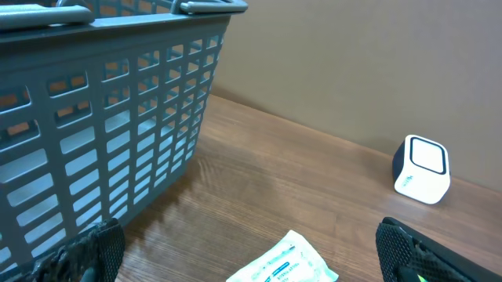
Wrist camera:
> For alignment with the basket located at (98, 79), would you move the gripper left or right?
Left.
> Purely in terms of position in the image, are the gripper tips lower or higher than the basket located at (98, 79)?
Lower.
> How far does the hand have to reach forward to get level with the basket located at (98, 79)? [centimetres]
About 10.6 cm.
